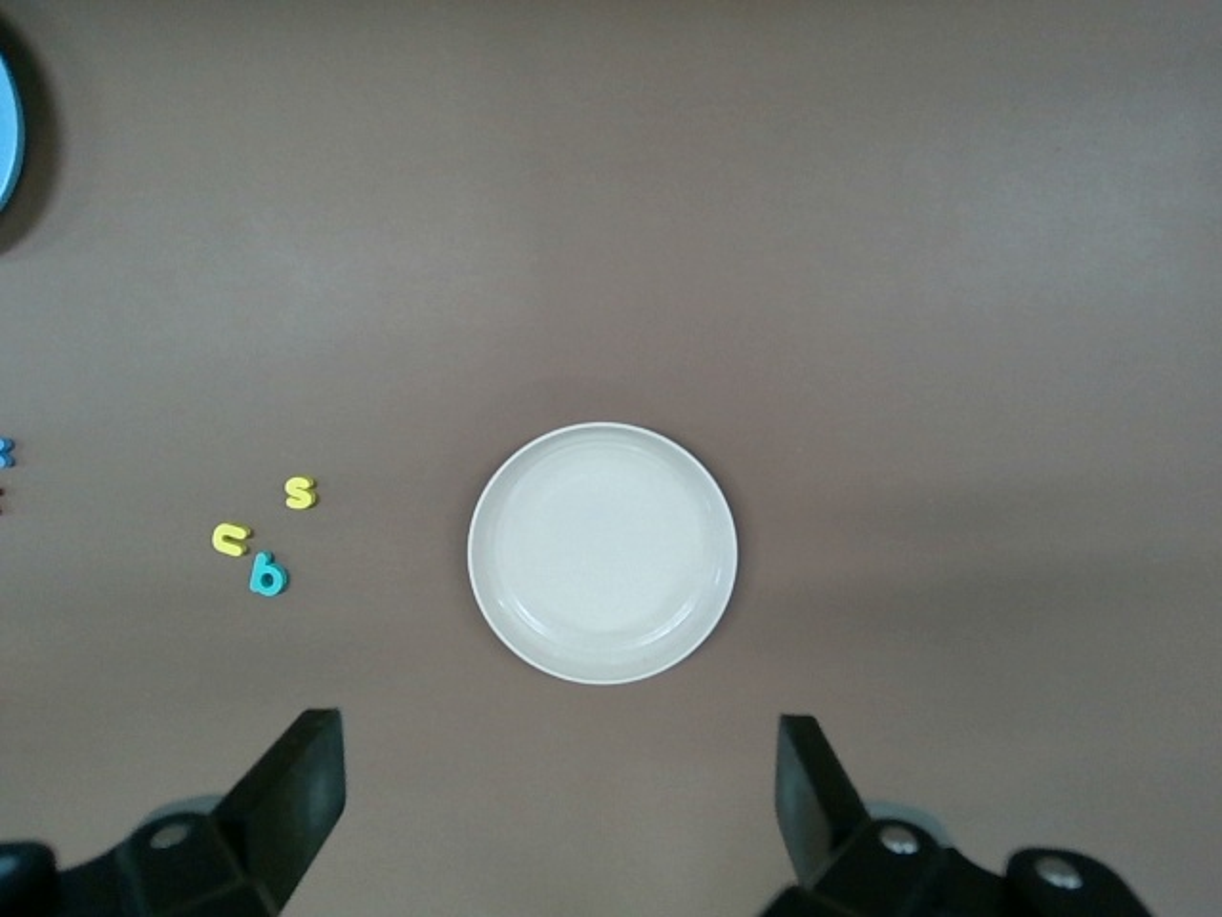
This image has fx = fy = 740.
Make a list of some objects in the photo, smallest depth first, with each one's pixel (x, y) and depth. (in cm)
- white plate: [600, 553], 56.6 cm
- yellow letter c: [228, 539], 57.1 cm
- blue letter: [268, 577], 57.8 cm

